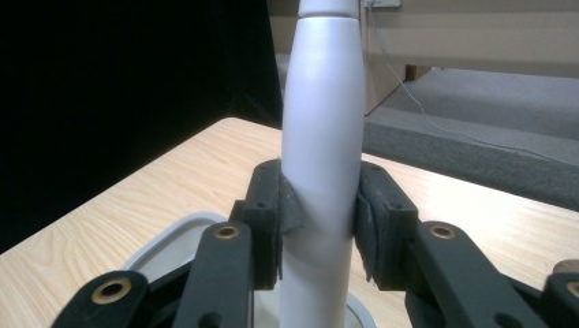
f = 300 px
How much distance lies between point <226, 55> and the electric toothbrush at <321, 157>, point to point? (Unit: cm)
Around 126.5 cm
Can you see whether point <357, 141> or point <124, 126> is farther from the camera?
Point <124, 126>
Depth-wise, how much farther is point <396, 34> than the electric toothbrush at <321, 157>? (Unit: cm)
Around 138.4 cm
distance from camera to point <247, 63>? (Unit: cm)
Around 127.2 cm
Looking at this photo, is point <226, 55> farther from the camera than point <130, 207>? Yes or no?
Yes
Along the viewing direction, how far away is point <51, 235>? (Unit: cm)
Around 39.2 cm
